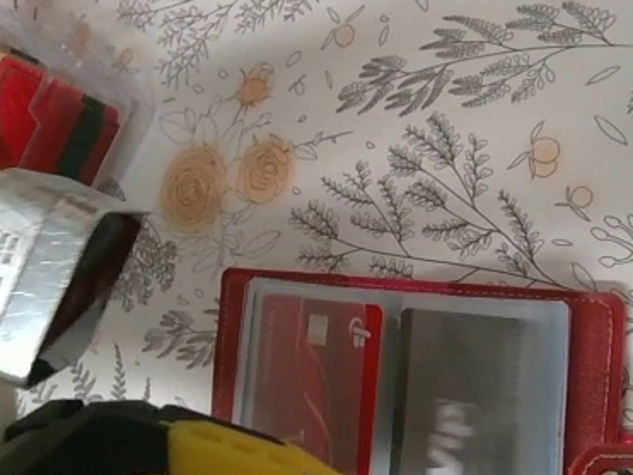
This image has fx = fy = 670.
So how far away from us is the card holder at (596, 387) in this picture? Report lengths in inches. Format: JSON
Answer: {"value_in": 7.5}
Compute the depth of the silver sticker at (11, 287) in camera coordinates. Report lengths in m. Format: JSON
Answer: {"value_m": 0.142}
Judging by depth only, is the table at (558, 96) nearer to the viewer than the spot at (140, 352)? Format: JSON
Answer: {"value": true}
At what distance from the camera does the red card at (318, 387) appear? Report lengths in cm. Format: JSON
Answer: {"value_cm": 24.4}
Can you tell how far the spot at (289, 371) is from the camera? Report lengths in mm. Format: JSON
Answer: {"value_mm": 252}
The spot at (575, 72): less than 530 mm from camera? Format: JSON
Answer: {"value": true}
